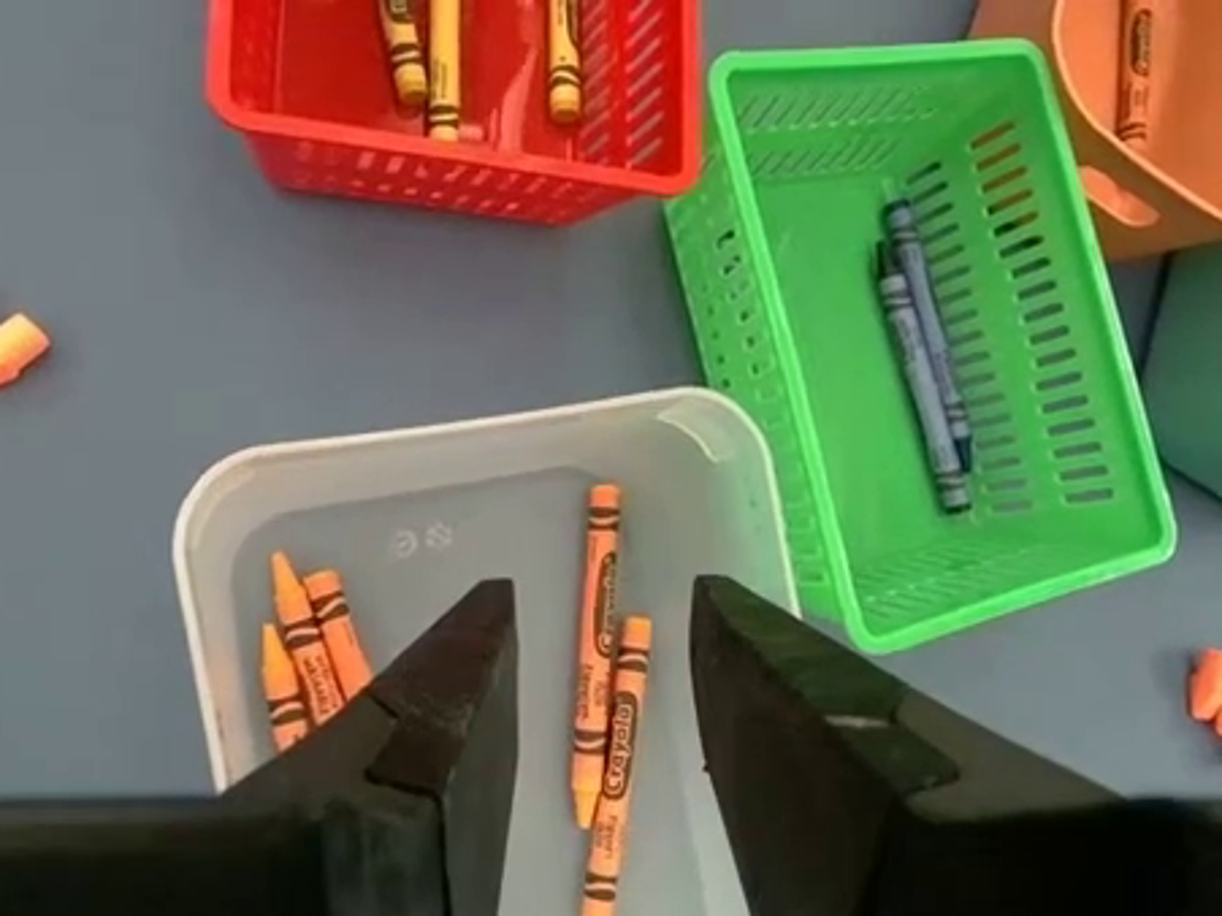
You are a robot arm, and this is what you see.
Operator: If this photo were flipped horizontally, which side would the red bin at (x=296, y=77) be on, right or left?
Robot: right
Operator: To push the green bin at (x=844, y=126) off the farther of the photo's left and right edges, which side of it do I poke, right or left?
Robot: right
